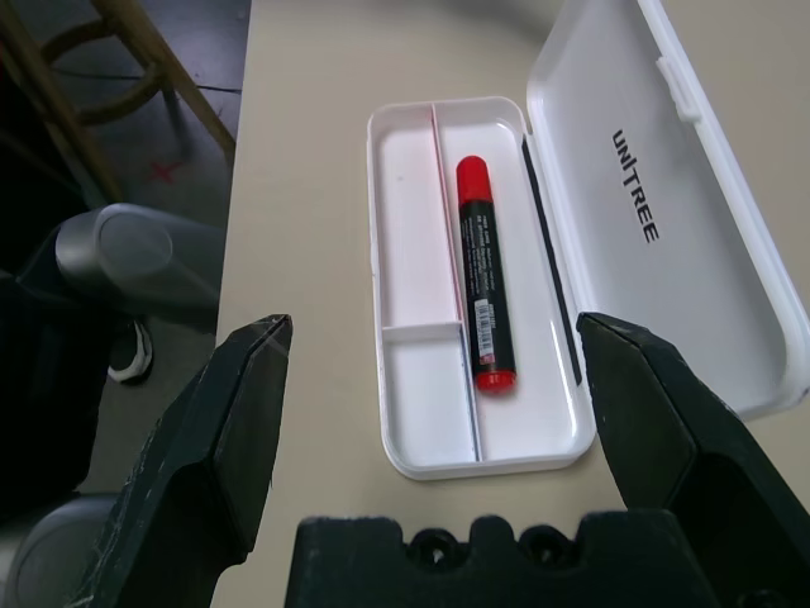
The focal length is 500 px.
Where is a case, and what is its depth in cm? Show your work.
Position in the image: (628, 215)
Endpoints: (373, 283), (745, 186)
Size in the image = sqrt((745 - 373)**2 + (283 - 186)**2) = 384 px
True size ~ 15.0 cm
Depth = focal length * true size / size in the image = 500 * 15.0 / 384 = 19.5 cm
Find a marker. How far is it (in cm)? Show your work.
Position in the image: (487, 310)
Endpoints: (465, 276), (501, 272)
Size in the image = sqrt((501 - 465)**2 + (276 - 272)**2) = 36 px
True size ~ 1.7 cm
Depth = focal length * true size / size in the image = 500 * 1.7 / 36 = 23.6 cm
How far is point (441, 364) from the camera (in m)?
0.223
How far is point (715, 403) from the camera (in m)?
0.083
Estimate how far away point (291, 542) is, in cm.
19.5
